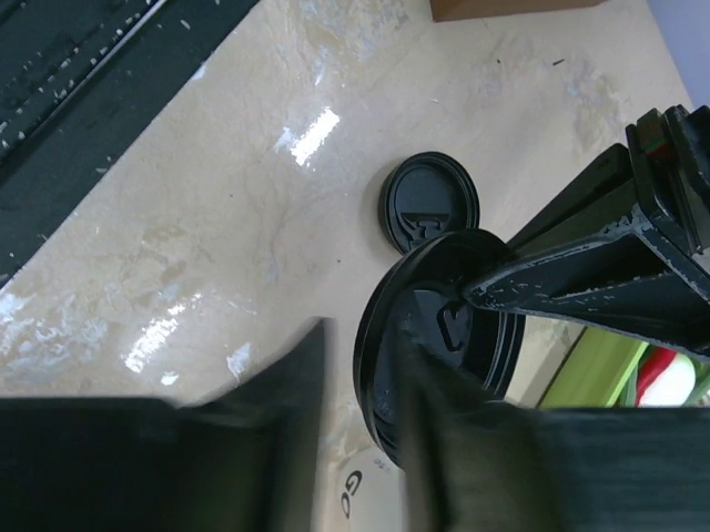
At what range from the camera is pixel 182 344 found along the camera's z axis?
295 mm

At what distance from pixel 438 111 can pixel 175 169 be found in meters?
0.215

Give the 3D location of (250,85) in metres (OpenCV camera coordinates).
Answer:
(-0.077, -0.127, 0.294)

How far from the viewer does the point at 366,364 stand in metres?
0.142

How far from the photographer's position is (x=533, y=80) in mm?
411

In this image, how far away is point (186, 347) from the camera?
29.7 cm

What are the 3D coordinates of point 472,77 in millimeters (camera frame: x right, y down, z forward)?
(94, -171, 378)

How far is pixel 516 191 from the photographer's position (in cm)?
41.9

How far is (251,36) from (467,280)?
0.228 m

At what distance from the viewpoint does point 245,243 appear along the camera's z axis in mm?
306

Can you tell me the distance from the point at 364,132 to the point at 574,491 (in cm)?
33.2

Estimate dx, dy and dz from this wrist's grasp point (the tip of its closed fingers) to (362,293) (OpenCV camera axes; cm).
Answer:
(0.0, -0.1, 20.5)

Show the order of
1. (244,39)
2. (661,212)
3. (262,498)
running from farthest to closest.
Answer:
(244,39) > (661,212) > (262,498)

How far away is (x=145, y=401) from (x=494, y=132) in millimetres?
412

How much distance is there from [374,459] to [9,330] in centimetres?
28.1

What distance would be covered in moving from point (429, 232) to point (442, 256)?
0.195m

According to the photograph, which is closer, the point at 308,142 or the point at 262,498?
the point at 262,498

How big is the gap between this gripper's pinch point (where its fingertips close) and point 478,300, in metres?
0.061

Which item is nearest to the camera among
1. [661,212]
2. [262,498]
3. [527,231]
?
[262,498]

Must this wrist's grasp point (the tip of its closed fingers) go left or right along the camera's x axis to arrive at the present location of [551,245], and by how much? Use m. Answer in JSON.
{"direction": "right", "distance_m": 0.066}

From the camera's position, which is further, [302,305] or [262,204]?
[302,305]

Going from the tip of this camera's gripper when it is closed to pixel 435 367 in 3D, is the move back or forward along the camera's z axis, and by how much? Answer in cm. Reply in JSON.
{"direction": "back", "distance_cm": 5.3}

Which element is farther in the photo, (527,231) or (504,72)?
(504,72)

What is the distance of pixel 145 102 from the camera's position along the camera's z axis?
0.875 ft

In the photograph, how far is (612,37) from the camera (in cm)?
45.6

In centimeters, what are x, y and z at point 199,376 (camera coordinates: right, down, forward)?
(-11.5, 7.2, 30.3)

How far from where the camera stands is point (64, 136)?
0.819ft
